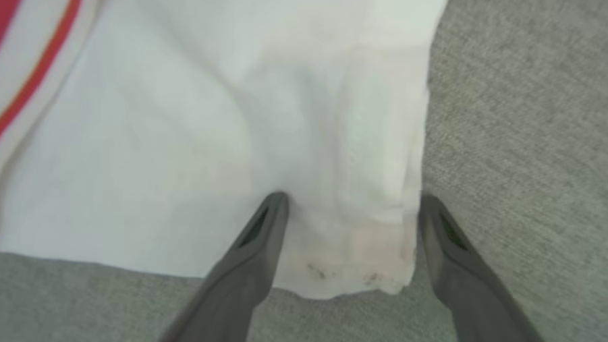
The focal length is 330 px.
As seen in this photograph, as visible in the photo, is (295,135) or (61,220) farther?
(61,220)

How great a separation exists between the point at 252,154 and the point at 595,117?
9.5 cm

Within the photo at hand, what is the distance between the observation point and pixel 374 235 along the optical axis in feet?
0.300

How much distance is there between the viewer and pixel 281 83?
0.291 ft

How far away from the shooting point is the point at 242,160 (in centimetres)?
9.9

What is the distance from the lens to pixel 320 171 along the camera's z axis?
9.1 centimetres

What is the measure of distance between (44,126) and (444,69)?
11.9cm

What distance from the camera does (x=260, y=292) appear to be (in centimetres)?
8.3

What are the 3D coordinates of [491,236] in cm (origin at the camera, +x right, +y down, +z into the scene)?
(5.5, 1.9, 9.2)

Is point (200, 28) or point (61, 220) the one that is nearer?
point (200, 28)

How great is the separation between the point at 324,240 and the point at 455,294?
0.039 meters

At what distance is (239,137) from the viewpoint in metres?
0.097

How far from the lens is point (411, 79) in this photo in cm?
8.2

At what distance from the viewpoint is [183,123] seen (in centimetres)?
9.8

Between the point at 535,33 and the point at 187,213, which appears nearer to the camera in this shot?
the point at 535,33

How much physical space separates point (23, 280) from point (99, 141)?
67 millimetres

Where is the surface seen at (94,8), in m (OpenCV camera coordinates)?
(-0.058, -0.046, 0.097)

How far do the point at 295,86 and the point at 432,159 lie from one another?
1.67 inches

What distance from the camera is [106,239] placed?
0.371 feet

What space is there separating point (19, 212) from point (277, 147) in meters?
0.090

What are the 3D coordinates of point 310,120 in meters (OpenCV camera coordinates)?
(0.002, -0.013, 0.089)
